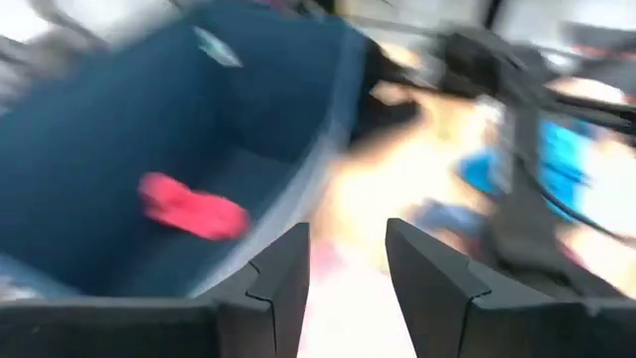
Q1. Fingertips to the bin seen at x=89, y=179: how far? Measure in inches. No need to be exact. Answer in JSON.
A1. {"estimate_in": 15}

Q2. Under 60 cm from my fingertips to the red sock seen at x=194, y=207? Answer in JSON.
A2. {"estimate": true}

